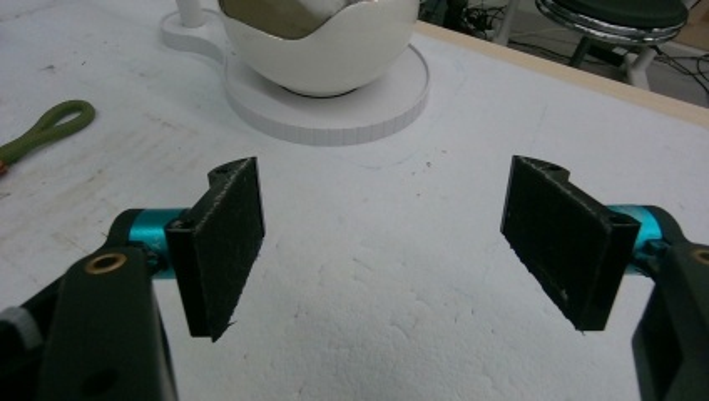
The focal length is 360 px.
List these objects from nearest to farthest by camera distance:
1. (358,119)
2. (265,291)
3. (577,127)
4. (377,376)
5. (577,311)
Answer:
1. (577,311)
2. (377,376)
3. (265,291)
4. (358,119)
5. (577,127)

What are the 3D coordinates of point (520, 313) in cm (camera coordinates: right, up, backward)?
(8.3, -5.7, -18.1)

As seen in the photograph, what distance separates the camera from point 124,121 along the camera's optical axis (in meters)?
0.26

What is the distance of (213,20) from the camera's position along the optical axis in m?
0.34

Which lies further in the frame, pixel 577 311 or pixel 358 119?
pixel 358 119

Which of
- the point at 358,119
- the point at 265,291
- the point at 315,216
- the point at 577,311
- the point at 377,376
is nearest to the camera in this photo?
the point at 577,311

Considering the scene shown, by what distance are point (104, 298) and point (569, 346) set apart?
0.622 ft

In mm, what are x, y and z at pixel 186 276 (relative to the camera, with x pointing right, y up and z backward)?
(-34, -16, -73)

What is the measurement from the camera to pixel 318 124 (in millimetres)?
249

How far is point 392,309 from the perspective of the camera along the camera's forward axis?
0.18 metres

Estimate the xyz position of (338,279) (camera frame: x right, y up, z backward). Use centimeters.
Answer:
(-0.8, -4.1, -18.8)

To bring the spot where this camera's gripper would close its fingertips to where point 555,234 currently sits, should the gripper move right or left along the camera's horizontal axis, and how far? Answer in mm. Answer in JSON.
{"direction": "right", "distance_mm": 41}

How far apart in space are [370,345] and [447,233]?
0.261 ft

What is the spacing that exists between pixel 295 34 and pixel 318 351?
0.553 ft

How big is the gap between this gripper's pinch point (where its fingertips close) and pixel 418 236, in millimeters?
101

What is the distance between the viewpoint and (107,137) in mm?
247

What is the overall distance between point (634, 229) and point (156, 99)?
0.994 ft

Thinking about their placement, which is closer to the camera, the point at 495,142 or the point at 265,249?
the point at 265,249

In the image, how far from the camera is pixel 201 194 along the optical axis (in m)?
0.22

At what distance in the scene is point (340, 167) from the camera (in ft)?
0.79

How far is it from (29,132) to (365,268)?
0.784 feet

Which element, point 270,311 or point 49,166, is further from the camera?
point 49,166

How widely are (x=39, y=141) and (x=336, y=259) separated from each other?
212 millimetres

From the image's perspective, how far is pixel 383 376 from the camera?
0.16m

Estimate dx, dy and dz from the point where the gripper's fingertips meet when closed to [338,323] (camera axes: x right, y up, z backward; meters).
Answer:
(-0.016, -0.052, -0.060)

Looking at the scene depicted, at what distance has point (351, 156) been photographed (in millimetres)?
248

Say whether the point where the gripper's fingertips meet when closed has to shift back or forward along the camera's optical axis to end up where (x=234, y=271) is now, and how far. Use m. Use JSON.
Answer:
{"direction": "back", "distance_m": 0.023}
